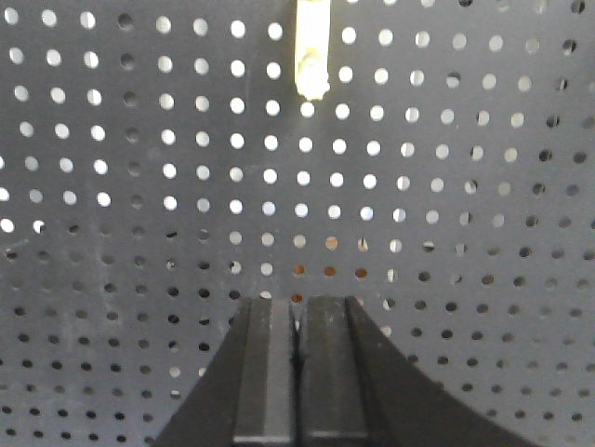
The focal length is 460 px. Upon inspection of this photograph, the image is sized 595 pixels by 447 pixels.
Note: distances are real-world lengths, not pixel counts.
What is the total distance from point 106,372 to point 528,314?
22.6cm

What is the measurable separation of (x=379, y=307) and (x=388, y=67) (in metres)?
0.12

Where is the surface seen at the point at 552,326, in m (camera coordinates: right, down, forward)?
(0.133, 0.060, 0.242)

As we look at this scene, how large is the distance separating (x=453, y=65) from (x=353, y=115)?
4.8cm

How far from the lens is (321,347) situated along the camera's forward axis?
0.300ft

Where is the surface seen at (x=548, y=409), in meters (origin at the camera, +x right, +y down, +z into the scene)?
(0.139, 0.110, 0.258)

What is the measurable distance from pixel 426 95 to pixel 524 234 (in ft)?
0.28

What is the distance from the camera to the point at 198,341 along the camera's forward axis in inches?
9.75

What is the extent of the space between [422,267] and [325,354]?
0.504 ft

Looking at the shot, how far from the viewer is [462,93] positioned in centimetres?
20.7

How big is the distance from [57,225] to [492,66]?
0.709 feet

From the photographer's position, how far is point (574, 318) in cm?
24.1

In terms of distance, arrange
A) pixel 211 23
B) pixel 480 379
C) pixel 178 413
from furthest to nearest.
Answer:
pixel 480 379 > pixel 211 23 > pixel 178 413

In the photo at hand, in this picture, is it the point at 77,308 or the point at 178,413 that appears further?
the point at 77,308

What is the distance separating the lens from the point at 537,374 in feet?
0.82

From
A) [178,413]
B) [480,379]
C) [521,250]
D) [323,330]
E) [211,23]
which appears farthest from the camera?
[480,379]

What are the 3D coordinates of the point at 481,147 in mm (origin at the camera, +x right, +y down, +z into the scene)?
(85, -29, 215)

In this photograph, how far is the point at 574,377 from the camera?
0.25m

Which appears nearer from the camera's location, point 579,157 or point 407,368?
point 407,368

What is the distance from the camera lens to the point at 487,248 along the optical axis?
0.753 ft

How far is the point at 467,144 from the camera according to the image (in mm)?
214

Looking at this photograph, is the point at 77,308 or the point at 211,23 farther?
the point at 77,308

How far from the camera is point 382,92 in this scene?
207mm
